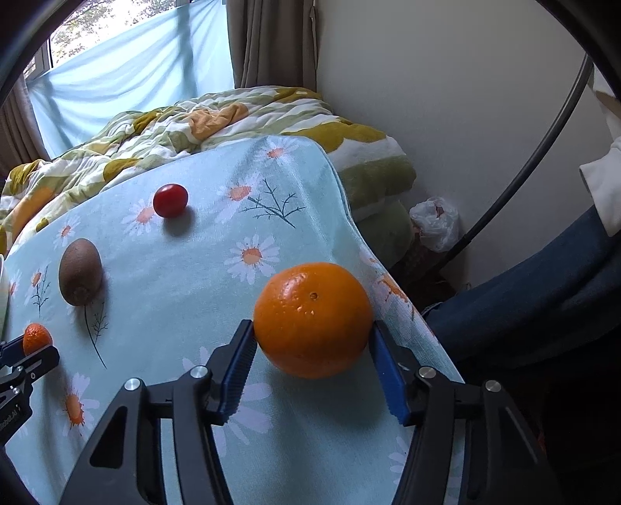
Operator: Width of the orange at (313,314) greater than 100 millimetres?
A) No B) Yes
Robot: A
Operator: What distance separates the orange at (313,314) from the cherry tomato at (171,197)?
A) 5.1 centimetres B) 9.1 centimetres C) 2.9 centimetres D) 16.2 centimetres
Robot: D
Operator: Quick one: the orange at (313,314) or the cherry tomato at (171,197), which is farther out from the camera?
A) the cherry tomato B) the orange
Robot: A
